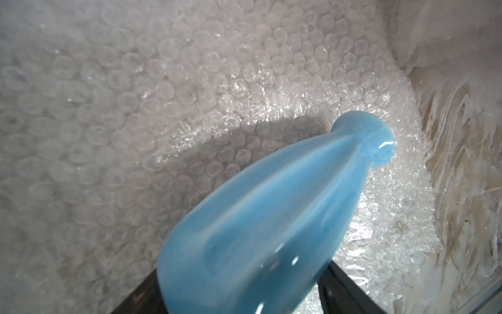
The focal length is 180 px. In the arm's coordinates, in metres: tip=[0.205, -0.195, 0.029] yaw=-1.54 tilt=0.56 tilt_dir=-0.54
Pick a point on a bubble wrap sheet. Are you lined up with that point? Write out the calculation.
Bubble wrap sheet: at (152, 94)
Spot straight below the gripper: (240, 243)
Gap right in the picture ≈ -0.048 m
Gap up in the picture ≈ 0.083 m
Picture right, in the arm's axes = (cos(yaw), sin(yaw)) = (cos(-1.54), sin(-1.54)) = (0.031, -1.000)
Picture up, in the arm's axes = (-sin(yaw), cos(yaw)) = (1.000, 0.031)
Move = gap right * picture right + gap up * picture up = -0.048 * (0.031, -1.000) + 0.083 * (1.000, 0.031) = (0.082, 0.051) m
Goal = tip + move = (0.205, -0.195) + (0.082, 0.051) = (0.287, -0.144) m
Distance to move = sqrt(0.082^2 + 0.051^2) = 0.097 m
Lined up (within 0.02 m)? 0.097 >= 0.02, so no
